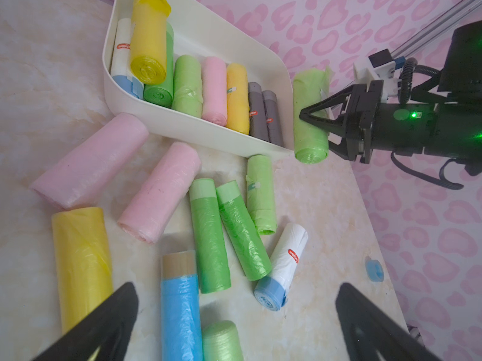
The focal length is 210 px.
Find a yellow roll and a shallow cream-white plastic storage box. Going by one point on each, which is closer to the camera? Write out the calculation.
Yellow roll: pixel (152, 9), depth ≈ 30.2 cm
Shallow cream-white plastic storage box: pixel (205, 36), depth ≈ 42.9 cm
Comparison: 30.2 < 42.9
Closer to the camera: yellow roll
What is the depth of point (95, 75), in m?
0.308
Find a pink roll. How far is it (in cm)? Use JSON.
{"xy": [73, 183], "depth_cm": 20.9}
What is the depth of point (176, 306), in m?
0.229
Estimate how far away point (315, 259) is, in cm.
43.9
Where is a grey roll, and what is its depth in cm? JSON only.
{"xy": [270, 101], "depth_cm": 46.9}
